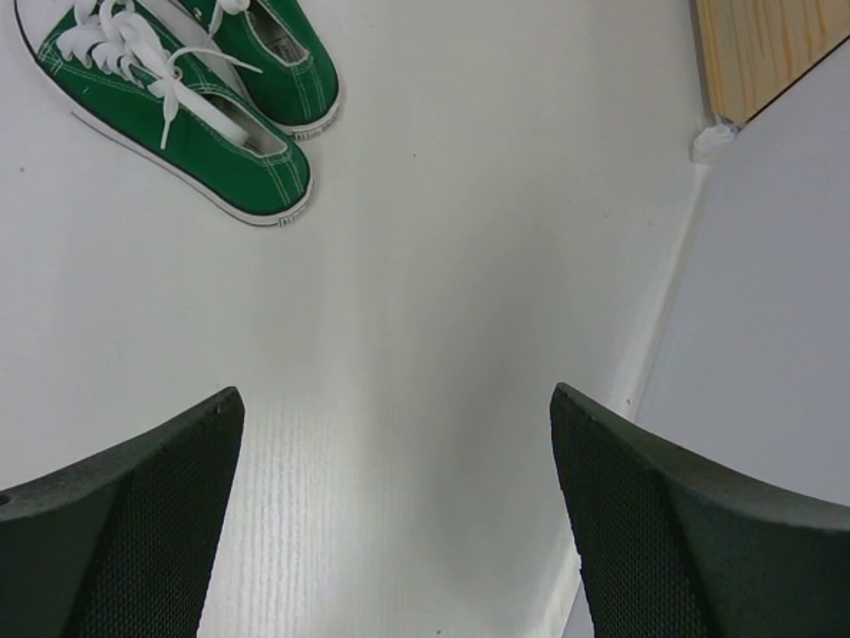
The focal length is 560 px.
What left-right shift would put the TCP in line with the green sneaker located at (139, 86)? Reply in plain English.
The left/right gap between the gripper fingers and the green sneaker located at (139, 86) measures 166 millimeters to the left.
With 130 millimeters more along my pointing direction, would I still be short of the green sneaker located at (139, 86)?
Yes.
